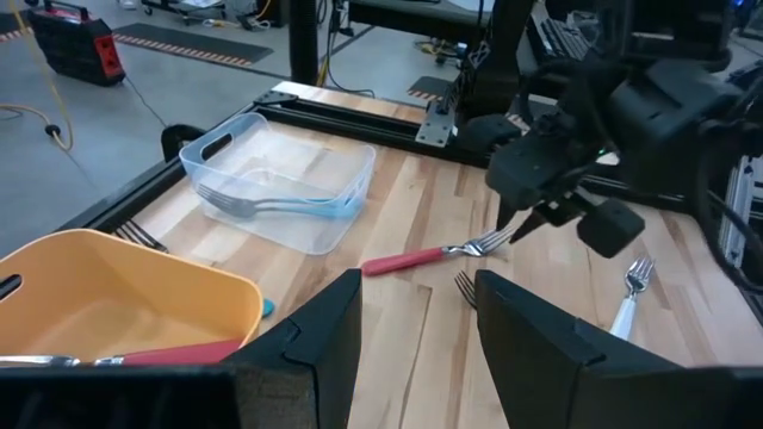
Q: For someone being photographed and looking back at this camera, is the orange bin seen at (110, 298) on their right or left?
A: right
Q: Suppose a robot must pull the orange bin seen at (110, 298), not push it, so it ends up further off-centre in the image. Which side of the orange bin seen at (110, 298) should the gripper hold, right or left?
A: left
